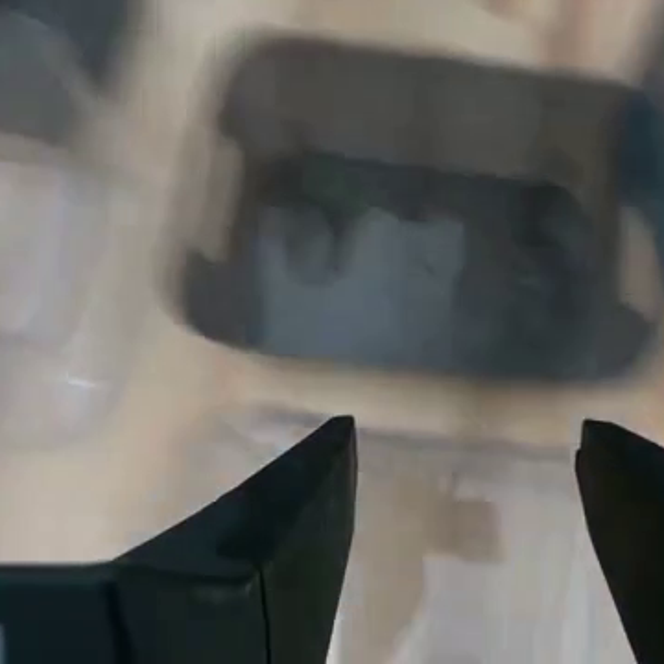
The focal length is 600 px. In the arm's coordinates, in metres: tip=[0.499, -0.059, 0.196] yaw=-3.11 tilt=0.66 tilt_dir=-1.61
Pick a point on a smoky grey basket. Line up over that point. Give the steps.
Smoky grey basket: at (414, 220)
Going straight down, the gripper lands at: (417, 487)
Gap right in the picture ≈ -0.002 m
Gap up in the picture ≈ 0.143 m
Picture right, in the arm's axes = (cos(yaw), sin(yaw)) = (cos(-3.11), sin(-3.11)) = (-1.000, -0.032)
Picture up, in the arm's axes = (-sin(yaw), cos(yaw)) = (0.032, -1.000)
Move = gap right · picture right + gap up · picture up = -0.002 · (-1.000, -0.032) + 0.143 · (0.032, -1.000) = (0.007, -0.143) m
New position = tip + move = (0.499, -0.059) + (0.007, -0.143) = (0.506, -0.202) m
Distance to move = √(0.007² + (-0.143)²) = 0.143 m
Lined up before the move (within 0.02 m)? 0.143 ≥ 0.02, so no
